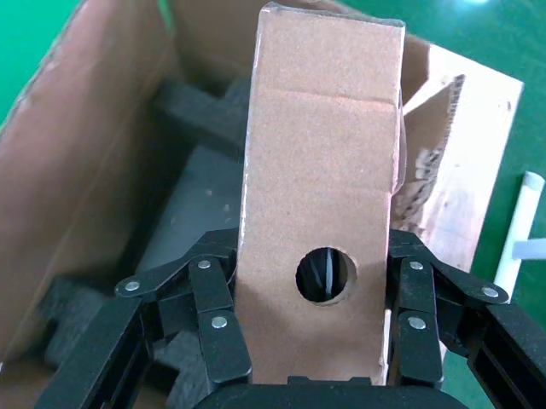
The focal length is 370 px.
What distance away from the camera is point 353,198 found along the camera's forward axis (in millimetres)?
121

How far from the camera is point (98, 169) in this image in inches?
14.86

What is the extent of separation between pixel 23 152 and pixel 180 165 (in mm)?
225

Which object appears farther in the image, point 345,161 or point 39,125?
point 39,125

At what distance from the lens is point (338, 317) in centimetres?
12.0

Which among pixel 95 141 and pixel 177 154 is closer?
pixel 95 141

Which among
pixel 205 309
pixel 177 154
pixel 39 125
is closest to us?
pixel 205 309

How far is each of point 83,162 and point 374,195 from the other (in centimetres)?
31.1

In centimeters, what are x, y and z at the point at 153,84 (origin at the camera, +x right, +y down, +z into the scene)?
(-13.0, -13.0, 41.1)

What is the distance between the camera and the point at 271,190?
0.12m

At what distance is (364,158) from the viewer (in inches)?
4.75

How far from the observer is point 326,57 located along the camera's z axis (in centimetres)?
12.2

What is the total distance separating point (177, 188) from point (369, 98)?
1.319 ft

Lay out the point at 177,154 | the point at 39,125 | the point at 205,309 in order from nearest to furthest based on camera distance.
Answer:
the point at 205,309
the point at 39,125
the point at 177,154

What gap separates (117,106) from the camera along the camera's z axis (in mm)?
366

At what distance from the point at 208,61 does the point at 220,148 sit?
0.334 feet

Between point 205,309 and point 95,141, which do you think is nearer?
point 205,309

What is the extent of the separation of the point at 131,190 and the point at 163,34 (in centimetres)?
18.1

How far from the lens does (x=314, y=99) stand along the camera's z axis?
122 mm

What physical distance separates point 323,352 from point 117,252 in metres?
0.41

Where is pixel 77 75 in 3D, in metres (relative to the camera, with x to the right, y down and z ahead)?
(-0.152, -0.101, 0.296)

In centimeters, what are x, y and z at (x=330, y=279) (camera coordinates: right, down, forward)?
(2.0, 2.6, 12.7)

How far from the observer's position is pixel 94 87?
322mm
